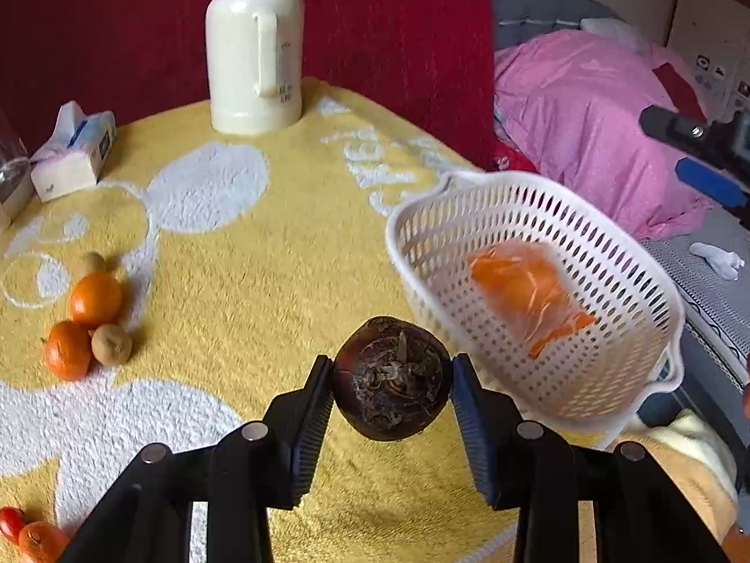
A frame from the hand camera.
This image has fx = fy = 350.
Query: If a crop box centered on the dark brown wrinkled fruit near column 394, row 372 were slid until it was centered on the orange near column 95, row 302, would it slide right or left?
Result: left
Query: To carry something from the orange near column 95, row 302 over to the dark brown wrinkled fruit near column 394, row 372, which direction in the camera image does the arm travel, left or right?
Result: right
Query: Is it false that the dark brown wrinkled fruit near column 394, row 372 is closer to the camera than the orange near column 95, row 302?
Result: no
